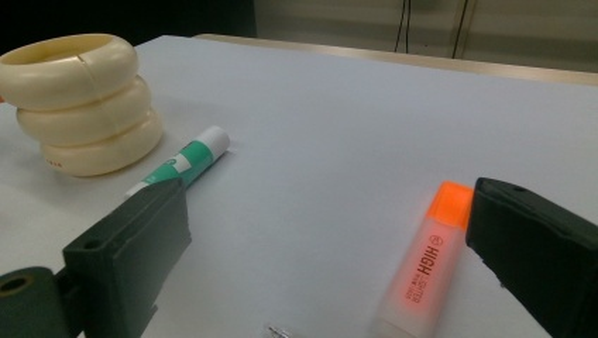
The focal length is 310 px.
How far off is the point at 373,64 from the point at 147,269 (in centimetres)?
41.0

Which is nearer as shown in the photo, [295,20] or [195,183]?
[195,183]

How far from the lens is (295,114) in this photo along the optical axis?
328 millimetres

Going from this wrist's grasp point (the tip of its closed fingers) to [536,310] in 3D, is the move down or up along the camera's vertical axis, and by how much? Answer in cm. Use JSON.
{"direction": "down", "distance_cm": 2.7}

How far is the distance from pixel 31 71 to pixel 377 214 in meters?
0.257

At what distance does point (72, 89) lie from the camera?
0.714ft

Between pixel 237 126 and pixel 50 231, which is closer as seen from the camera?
pixel 50 231

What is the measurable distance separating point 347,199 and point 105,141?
0.662 ft

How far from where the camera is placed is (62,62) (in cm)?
21.3

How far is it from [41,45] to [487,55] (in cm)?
151.8

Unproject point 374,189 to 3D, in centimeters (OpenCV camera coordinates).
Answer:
(5.7, 1.6, 23.0)

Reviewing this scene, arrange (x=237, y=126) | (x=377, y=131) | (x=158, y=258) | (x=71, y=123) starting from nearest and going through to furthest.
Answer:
1. (x=158, y=258)
2. (x=71, y=123)
3. (x=377, y=131)
4. (x=237, y=126)

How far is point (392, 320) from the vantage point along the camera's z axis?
0.143 meters

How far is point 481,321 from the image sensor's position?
15.1 cm

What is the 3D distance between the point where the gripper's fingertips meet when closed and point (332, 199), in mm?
116

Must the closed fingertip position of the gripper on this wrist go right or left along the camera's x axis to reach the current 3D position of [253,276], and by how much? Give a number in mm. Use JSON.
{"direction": "left", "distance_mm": 36}

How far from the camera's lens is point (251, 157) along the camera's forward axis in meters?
0.275

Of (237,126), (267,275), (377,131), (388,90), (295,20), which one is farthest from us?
(295,20)

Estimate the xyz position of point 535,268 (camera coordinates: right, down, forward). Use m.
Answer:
(0.055, 0.023, 0.070)

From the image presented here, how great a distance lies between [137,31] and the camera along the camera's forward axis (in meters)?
1.057

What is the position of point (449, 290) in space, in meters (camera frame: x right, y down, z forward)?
(0.081, 0.066, 0.165)

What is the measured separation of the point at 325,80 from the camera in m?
0.390

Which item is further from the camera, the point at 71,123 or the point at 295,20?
the point at 295,20

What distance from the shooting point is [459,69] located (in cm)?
43.5

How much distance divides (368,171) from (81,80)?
8.84 inches

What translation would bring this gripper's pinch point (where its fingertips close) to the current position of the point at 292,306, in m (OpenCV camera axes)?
(-0.012, 0.068, 0.052)

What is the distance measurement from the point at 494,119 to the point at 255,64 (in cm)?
32.1
